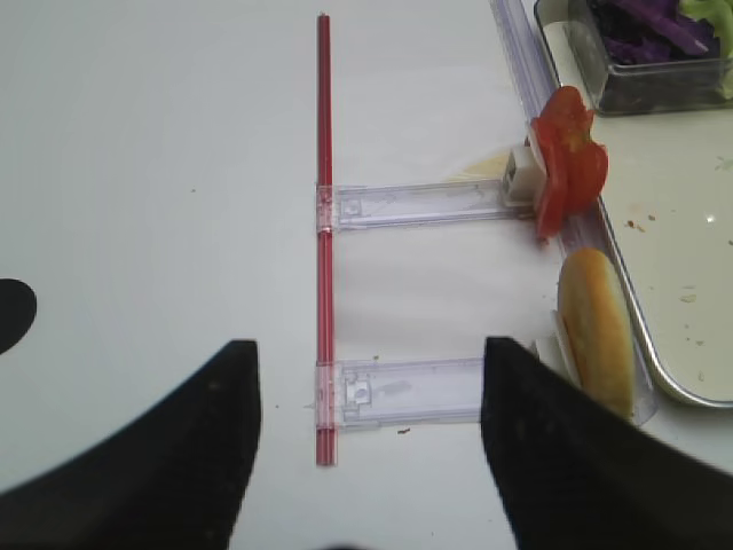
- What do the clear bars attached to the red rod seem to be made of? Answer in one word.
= Plastic
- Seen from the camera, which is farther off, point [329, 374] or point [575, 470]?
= point [329, 374]
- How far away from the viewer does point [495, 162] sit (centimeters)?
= 42.1
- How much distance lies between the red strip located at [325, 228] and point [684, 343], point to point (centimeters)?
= 23.6
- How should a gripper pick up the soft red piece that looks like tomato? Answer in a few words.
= Gently, without squeezing hard
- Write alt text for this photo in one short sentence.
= A gripper hovers over a white table with a red rod, clear bars and food-like pieces.
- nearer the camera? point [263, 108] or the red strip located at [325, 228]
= red strip located at [325, 228]
